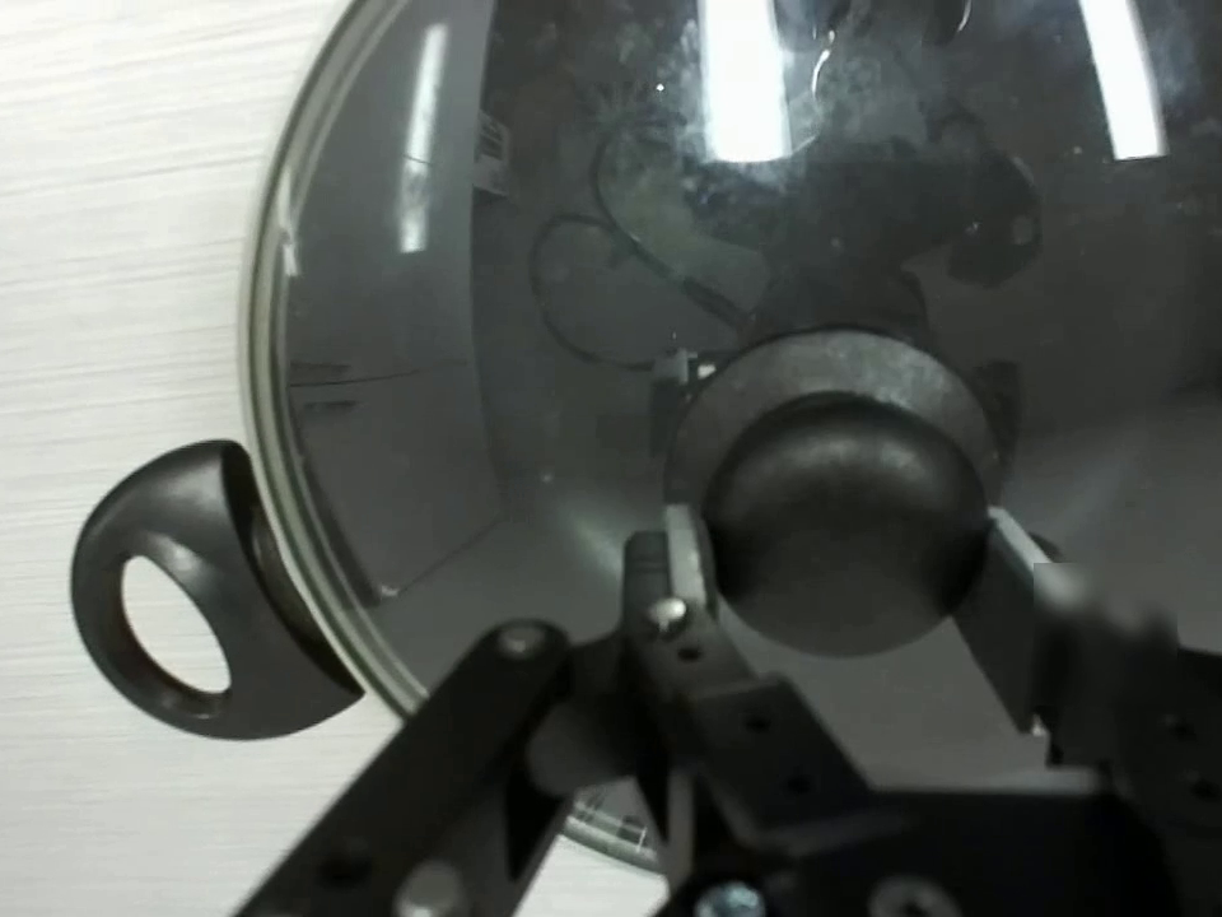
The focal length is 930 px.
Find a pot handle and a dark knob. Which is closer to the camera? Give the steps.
Pot handle: at (262, 625), depth ≈ 24.5 cm
Dark knob: at (847, 447), depth ≈ 15.3 cm
Compare the depths: 15.3 < 24.5
Answer: dark knob
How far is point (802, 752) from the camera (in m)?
0.092
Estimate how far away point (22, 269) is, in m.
0.326
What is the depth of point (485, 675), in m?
0.112
